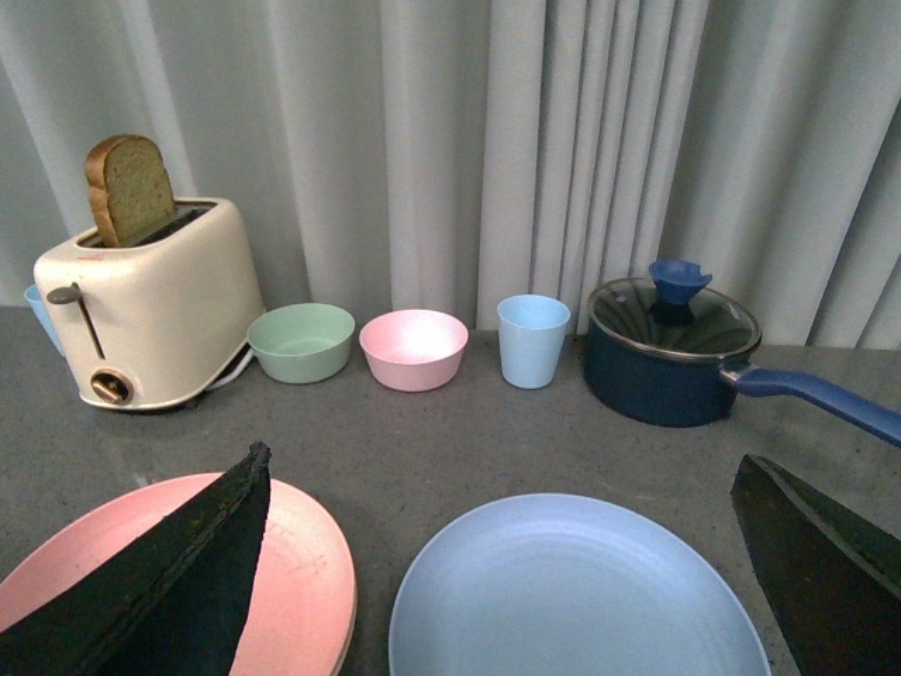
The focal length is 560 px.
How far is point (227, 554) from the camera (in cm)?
8.3
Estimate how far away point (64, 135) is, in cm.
61.6
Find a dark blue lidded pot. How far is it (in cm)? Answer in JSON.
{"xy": [669, 345], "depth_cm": 51.4}
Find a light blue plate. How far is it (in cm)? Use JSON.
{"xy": [577, 599], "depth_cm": 37.9}
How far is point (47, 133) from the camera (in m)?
0.610
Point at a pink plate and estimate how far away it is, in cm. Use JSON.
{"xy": [303, 571], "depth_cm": 38.6}
